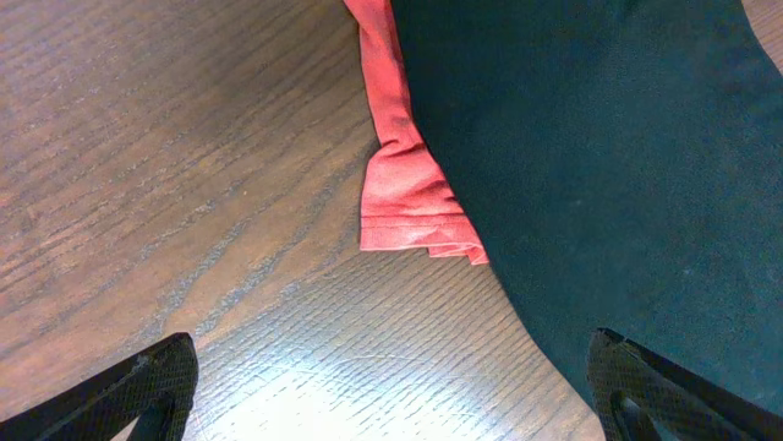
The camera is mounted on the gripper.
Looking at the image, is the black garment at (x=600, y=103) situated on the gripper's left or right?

right

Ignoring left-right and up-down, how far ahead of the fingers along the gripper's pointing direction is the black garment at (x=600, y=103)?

around 17.6 cm

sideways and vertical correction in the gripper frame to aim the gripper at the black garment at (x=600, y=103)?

12.8 cm to the right / 3.5 cm up

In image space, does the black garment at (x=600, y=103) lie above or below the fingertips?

above

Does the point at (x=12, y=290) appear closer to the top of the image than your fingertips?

yes

